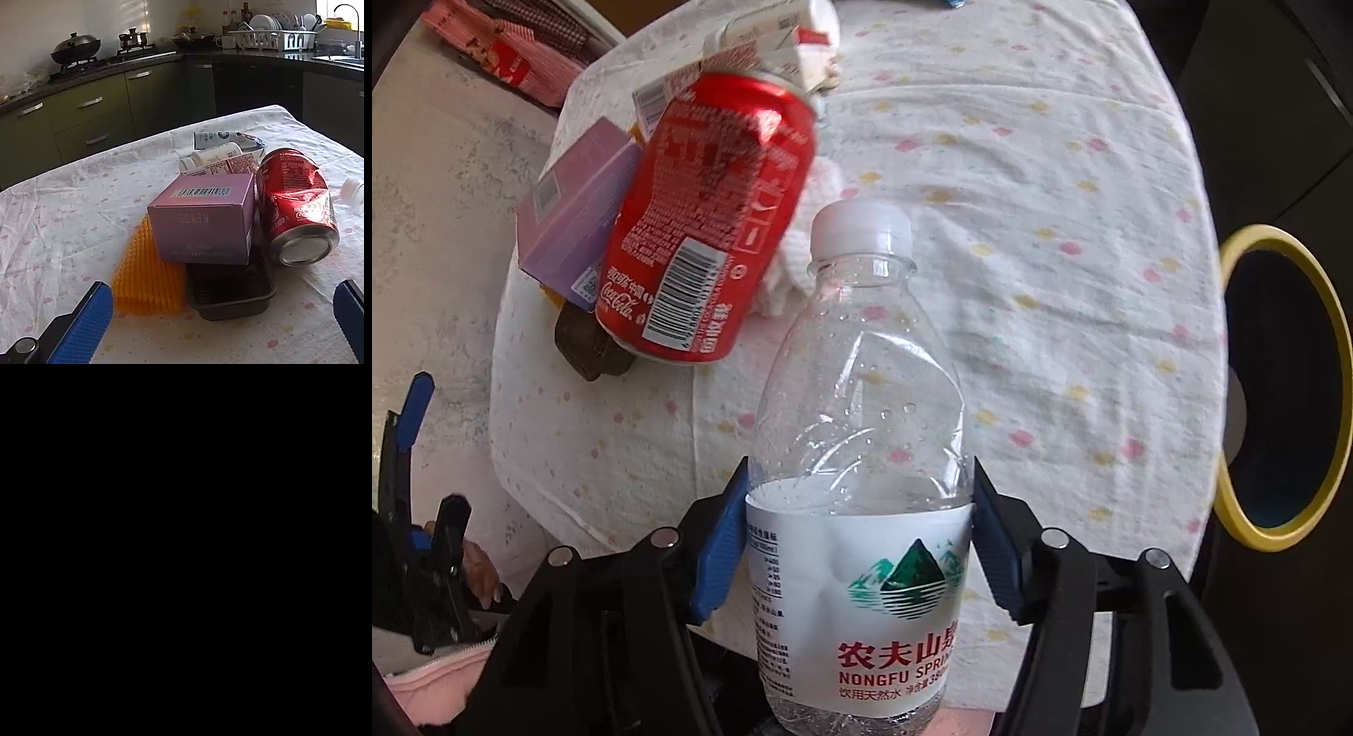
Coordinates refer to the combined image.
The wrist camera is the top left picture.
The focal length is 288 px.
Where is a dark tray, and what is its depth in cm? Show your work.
Pixel: (232, 288)
Edge pixels: (187, 299), (271, 275)
Apparent span = sqrt((271 - 187)**2 + (299 - 275)**2) = 87 px
Physical span ~ 7.0 cm
Depth = focal length * physical span / apparent span = 288 * 7.0 / 87 = 23.2 cm
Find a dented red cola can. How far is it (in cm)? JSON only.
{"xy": [296, 207], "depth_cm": 24.0}
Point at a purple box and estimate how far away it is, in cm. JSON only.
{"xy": [203, 219], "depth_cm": 21.9}
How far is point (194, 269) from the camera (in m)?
0.24
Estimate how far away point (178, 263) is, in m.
0.25
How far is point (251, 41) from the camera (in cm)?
142.9
